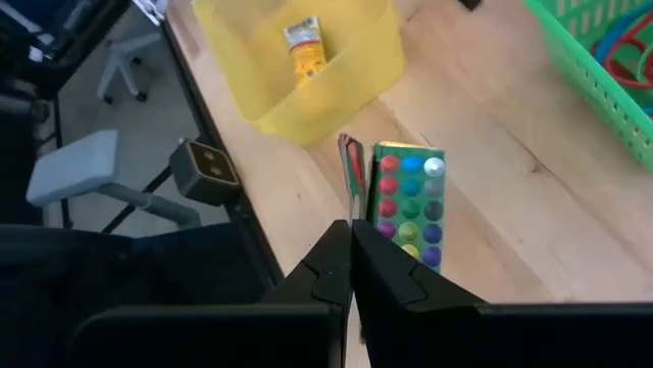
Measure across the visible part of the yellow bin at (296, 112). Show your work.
Actual size ≈ 13.9 cm
Opposite edges: (223, 72), (402, 72)
Apparent size = 402 − 223 = 179 px
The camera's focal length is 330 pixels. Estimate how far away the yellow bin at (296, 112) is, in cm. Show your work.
Depth = focal length × actual size ÷ apparent size = 330 × 13.9 ÷ 179 = 25.6 cm
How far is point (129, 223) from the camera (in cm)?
150.0
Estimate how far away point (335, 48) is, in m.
0.289
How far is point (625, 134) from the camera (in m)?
0.157
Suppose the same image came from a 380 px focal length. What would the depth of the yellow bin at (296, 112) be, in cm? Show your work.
Depth = focal length × actual size ÷ apparent size = 380 × 13.9 ÷ 179 = 29.5 cm
